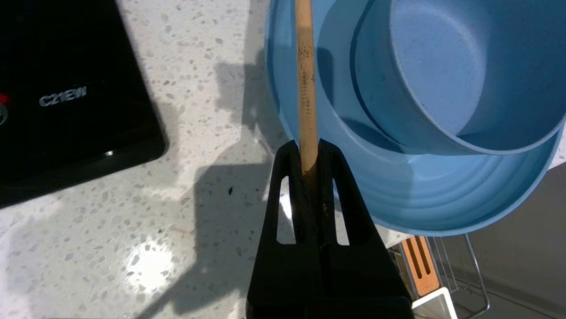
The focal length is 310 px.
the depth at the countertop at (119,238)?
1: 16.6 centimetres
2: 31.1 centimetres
1: 16.6 centimetres
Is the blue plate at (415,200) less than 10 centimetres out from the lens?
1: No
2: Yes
1: No
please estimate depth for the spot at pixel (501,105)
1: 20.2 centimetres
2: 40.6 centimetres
1: 20.2 centimetres
